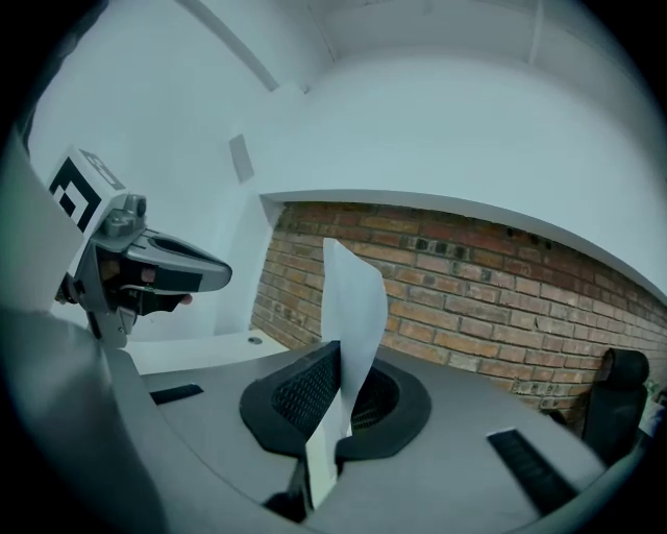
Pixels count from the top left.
- Estimate the distance from the camera to the spot at (450, 358).
- 0.400 metres
- Estimate the distance from the camera to the spot at (406, 294).
- 0.500 metres
- Estimate the distance from the camera to the spot at (454, 188).
- 0.354 metres
